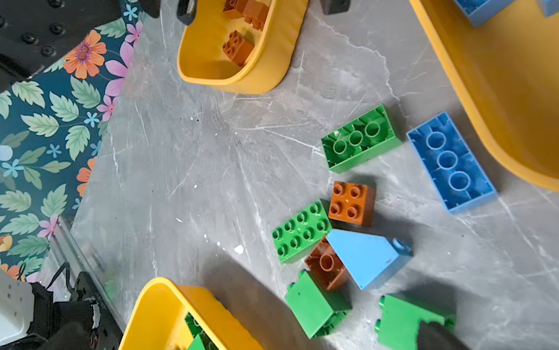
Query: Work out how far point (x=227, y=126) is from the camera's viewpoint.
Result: Approximately 44.2 centimetres.
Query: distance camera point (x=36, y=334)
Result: Maybe 42.5 centimetres.
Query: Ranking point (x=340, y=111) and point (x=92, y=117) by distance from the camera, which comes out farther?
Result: It would be point (x=92, y=117).
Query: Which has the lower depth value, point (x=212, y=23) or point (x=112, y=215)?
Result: That would be point (x=212, y=23).
